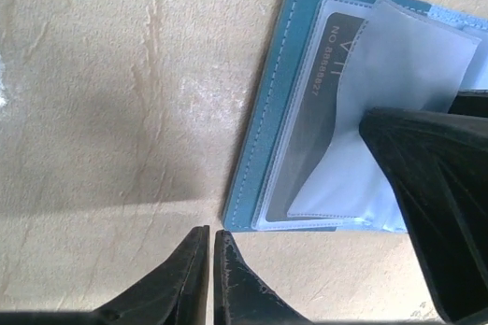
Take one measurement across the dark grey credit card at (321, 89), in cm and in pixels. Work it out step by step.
Physical size ≈ 8.7 cm
Opposite edges: (285, 220), (342, 13)
Size in the image = √((342 - 285)² + (220 - 13)²) = 215 px
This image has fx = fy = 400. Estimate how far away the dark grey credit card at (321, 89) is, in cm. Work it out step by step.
Depth = focal length × physical size / size in the image = 400 × 8.7 / 215 = 16.2 cm
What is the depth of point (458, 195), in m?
0.12
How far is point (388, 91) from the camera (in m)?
0.15
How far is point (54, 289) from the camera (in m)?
0.17
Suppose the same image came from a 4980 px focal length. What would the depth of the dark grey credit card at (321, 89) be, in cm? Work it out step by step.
Depth = focal length × physical size / size in the image = 4980 × 8.7 / 215 = 201.5 cm
